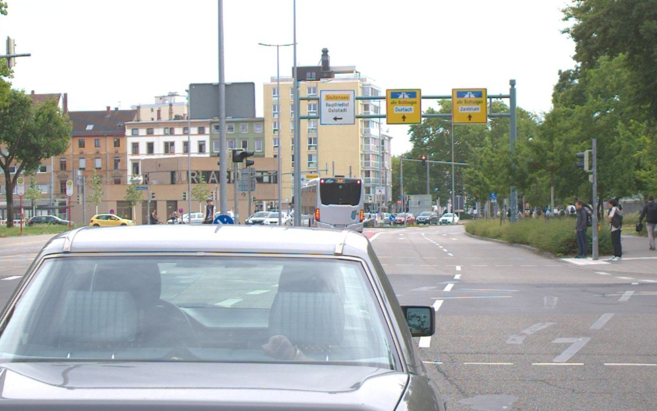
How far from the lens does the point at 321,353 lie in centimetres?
541

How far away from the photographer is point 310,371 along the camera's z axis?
16.9ft

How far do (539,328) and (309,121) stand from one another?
185 feet

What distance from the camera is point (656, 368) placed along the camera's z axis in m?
16.2

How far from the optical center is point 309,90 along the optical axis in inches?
3020

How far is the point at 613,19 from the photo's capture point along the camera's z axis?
68.7 m

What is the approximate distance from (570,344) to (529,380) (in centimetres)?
376

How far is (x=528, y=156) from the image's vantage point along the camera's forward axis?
244 ft

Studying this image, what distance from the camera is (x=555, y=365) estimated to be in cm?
1637

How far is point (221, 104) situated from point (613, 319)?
915 inches

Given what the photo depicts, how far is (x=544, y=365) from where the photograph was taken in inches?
645

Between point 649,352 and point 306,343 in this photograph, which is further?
point 649,352

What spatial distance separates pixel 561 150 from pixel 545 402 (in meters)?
48.5

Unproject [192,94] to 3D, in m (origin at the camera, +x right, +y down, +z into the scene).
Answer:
(-3.65, -2.96, 44.38)

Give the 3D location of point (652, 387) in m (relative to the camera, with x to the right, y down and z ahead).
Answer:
(2.83, 1.58, 14.50)

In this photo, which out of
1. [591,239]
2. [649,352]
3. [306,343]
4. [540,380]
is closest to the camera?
[306,343]

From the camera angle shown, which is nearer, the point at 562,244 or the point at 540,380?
the point at 540,380

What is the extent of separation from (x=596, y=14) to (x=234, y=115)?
92.8 feet

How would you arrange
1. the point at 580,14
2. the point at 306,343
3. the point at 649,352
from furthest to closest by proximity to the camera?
the point at 580,14, the point at 649,352, the point at 306,343

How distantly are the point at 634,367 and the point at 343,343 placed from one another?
1117cm

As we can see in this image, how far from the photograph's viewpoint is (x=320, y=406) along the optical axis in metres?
4.55

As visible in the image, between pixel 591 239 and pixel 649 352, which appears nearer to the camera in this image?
pixel 649 352

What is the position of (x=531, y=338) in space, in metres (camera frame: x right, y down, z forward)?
(2.34, 1.53, 19.20)
